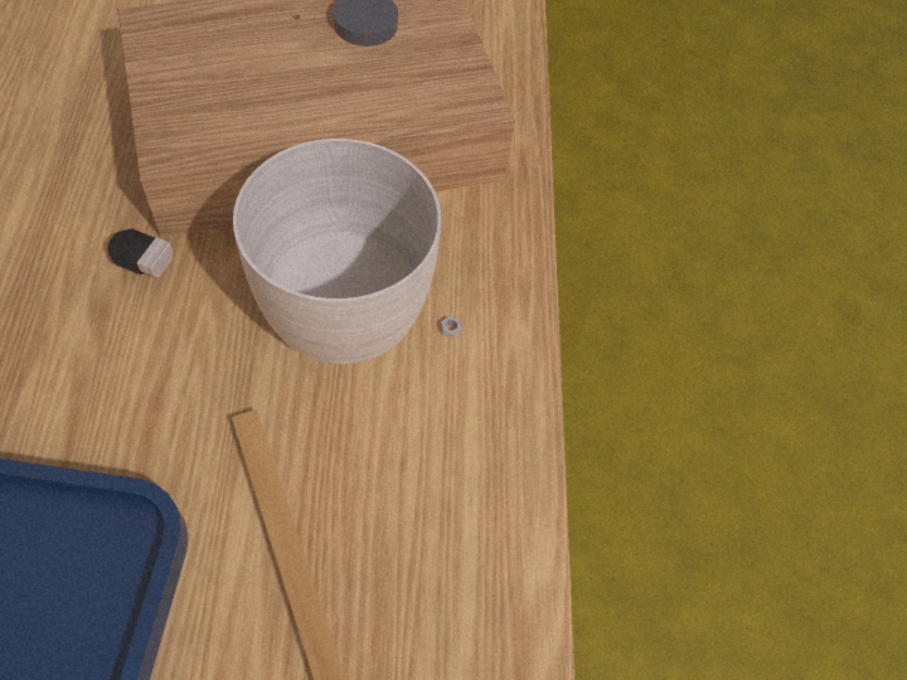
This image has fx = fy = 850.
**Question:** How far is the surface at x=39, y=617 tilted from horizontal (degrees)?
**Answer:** 0

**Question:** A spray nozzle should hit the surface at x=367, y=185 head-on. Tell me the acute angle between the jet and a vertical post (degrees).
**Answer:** 86

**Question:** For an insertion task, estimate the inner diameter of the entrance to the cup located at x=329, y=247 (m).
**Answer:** 0.092

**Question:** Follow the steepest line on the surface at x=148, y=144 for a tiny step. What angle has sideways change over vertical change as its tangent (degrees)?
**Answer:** 90

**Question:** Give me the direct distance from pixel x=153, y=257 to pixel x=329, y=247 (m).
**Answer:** 0.091

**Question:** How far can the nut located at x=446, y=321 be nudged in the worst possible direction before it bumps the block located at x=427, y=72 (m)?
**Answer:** 0.087

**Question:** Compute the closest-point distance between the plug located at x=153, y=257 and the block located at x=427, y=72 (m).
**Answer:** 0.007

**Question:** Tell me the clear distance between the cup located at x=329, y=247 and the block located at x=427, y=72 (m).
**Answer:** 0.014

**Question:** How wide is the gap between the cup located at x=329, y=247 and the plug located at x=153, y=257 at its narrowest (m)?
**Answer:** 0.050

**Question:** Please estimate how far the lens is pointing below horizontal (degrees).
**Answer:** 59

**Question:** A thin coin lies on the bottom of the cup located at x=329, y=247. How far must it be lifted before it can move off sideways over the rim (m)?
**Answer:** 0.067

